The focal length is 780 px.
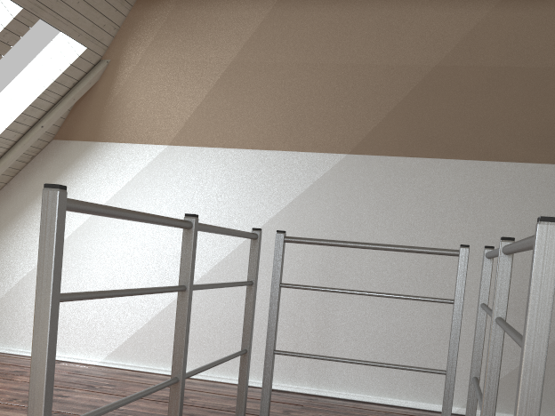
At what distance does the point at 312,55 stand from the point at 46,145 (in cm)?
168

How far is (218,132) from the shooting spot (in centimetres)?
434

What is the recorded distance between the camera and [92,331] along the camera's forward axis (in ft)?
14.7

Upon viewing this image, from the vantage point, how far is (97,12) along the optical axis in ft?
12.7

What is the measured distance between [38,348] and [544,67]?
3.09m

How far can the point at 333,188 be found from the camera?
4.25 m

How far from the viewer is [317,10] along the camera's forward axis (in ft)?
12.7

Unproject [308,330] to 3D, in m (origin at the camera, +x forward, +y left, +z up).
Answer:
(4.22, -0.17, -0.66)

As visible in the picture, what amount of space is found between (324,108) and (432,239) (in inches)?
34.4

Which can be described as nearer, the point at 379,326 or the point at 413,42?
the point at 413,42

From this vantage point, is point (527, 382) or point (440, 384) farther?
point (440, 384)

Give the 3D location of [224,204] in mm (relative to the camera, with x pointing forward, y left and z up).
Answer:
(4365, 295, 20)

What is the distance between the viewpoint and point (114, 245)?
14.7 ft

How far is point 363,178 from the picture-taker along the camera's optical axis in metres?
4.22

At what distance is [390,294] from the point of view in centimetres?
280

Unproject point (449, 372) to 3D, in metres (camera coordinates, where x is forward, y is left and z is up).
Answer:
(2.73, -0.60, -0.57)

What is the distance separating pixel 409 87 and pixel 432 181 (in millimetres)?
504

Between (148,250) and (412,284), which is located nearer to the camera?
(412,284)

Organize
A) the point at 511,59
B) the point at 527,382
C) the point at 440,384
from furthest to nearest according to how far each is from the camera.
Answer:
the point at 440,384
the point at 511,59
the point at 527,382

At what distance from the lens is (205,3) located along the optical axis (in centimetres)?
397

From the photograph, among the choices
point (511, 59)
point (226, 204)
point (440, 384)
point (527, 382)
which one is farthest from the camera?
point (226, 204)

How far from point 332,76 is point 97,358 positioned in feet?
6.75

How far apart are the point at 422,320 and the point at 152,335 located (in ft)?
4.93
